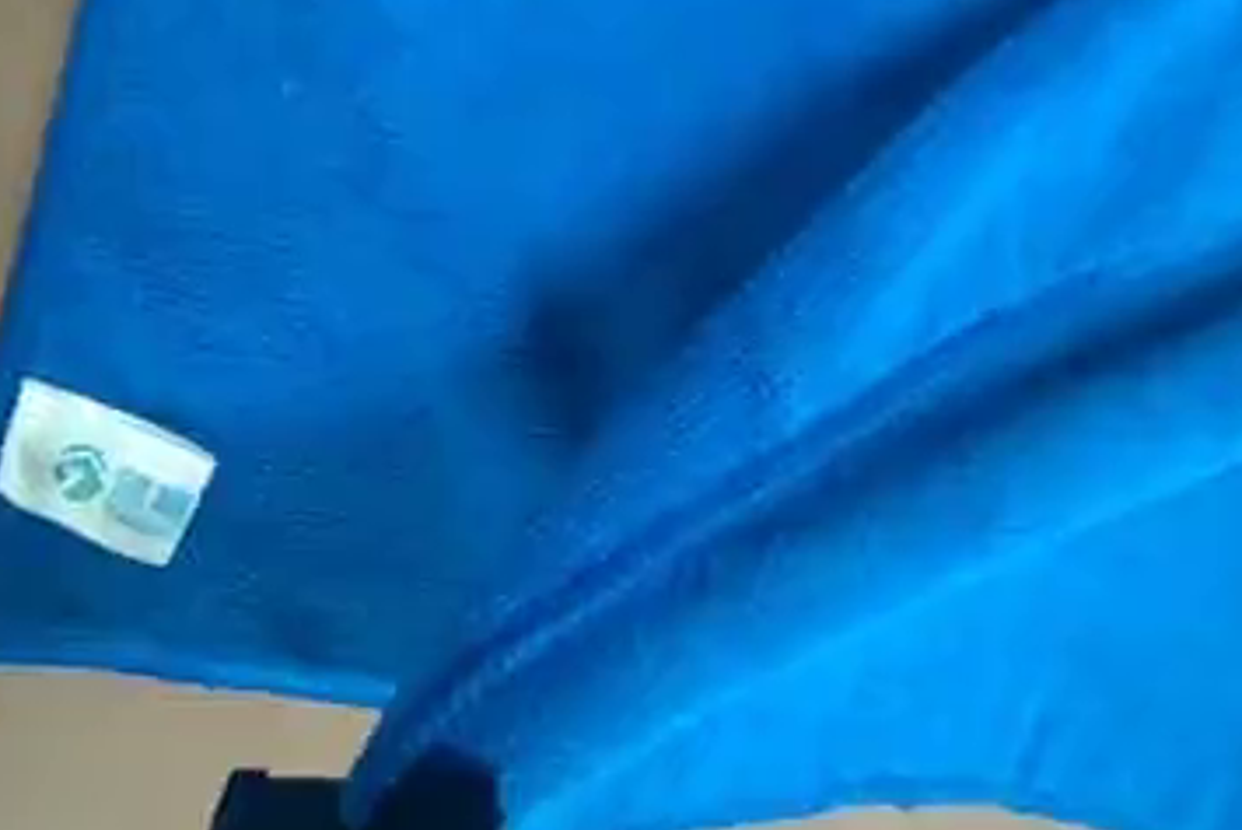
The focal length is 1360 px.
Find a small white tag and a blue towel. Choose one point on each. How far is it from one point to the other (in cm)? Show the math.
Small white tag: at (99, 471), depth: about 22.9 cm
Blue towel: at (544, 99), depth: about 22.0 cm
Gap in the image plane: about 9.6 cm
Depth gap = 22.9 - 22.0 = 0.9 cm
Straight-line distance = sqrt(gap in the image plane^2 + depth gap^2) = sqrt(9.6^2 + 0.9^2) = 9.6 cm
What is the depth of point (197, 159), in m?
0.211
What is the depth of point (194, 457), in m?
0.232
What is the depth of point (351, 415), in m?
0.237
